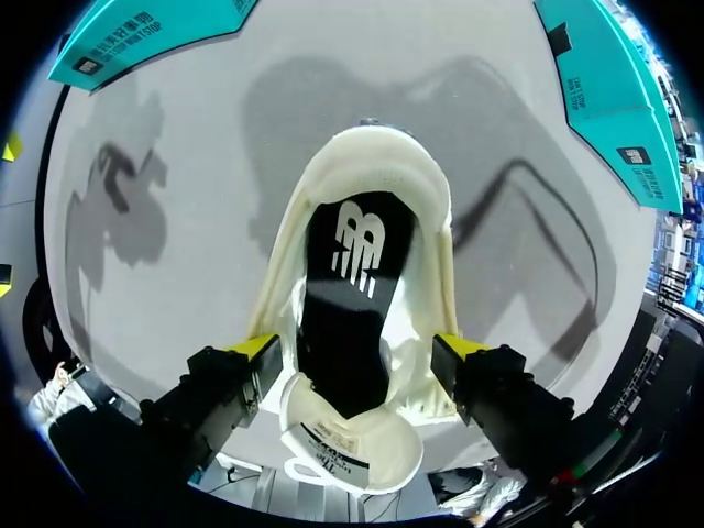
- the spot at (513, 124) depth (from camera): 168 millimetres
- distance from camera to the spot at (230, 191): 174 millimetres
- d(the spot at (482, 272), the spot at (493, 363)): 150 millimetres
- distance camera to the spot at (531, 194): 183 millimetres
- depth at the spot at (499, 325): 211 millimetres
